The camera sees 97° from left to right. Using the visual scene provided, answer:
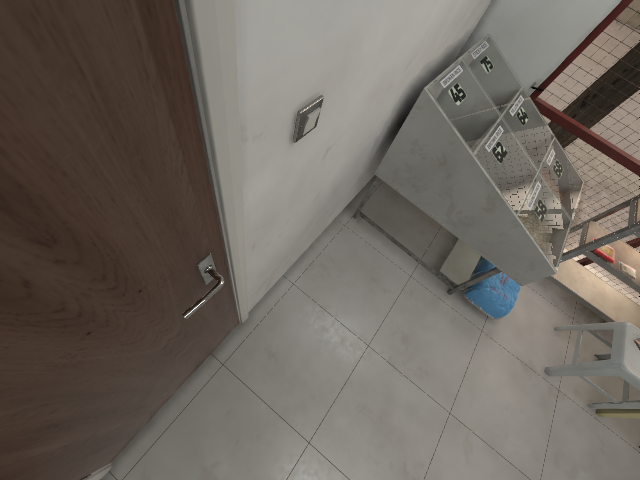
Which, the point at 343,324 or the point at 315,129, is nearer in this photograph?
the point at 315,129

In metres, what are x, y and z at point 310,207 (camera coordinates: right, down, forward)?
(-0.042, -0.143, 1.238)

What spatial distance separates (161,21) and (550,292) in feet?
9.347

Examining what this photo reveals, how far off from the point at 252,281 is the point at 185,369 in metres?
0.502

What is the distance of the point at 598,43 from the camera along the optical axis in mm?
5003

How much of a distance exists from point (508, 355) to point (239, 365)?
1.757 metres

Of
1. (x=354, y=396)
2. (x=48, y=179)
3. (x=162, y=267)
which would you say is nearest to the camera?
(x=48, y=179)

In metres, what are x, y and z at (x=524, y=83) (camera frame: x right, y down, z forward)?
(1.283, -0.982, 1.763)

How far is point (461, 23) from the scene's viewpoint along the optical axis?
4.386 feet

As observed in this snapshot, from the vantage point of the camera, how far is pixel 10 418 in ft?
1.500

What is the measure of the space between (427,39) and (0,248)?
1.283 metres

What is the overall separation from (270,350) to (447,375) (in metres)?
1.109

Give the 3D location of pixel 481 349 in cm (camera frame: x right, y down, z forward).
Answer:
(108.0, 73.2, 188.0)

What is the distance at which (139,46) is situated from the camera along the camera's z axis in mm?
259

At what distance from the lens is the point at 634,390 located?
6.524 feet

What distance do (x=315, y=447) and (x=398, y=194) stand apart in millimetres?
1834

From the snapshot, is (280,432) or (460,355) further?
(460,355)

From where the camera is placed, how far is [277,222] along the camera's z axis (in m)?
0.979

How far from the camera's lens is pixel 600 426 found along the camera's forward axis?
1.816 metres

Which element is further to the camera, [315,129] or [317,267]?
[317,267]

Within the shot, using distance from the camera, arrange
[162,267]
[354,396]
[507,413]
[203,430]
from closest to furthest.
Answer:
1. [162,267]
2. [203,430]
3. [354,396]
4. [507,413]

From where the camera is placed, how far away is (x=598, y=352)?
2.067 meters

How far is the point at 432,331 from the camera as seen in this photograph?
1.863 metres
